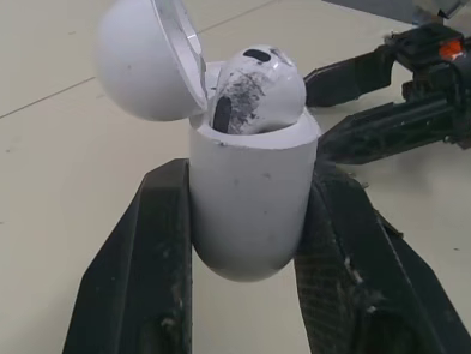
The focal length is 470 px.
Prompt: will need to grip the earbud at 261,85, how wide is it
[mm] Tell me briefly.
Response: The earbud at 261,85: about 14 mm.

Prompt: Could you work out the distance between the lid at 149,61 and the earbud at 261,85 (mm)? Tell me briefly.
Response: They're about 17 mm apart.

